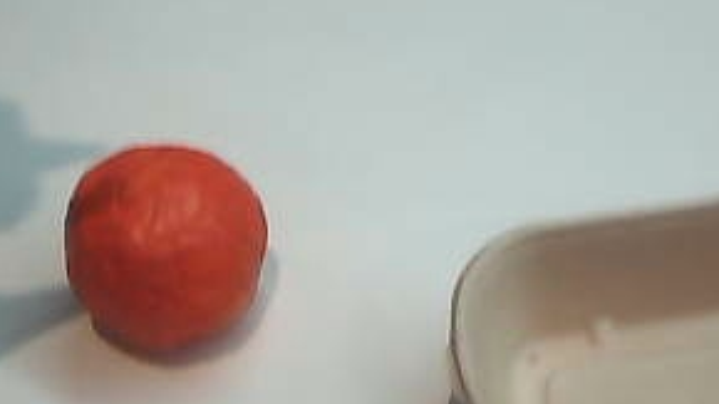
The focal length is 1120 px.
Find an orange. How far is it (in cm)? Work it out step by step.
Position in the image: (164, 219)
Edges: (166, 147), (166, 350)
Size in pixels = 350 - 147 = 203 px
True size ≈ 7.3 cm
Distance = focal length * true size / size in pixels = 1120 * 7.3 / 203 = 40.3 cm
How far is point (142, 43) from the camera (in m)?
0.552
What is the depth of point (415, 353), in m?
0.427
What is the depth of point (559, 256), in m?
0.405
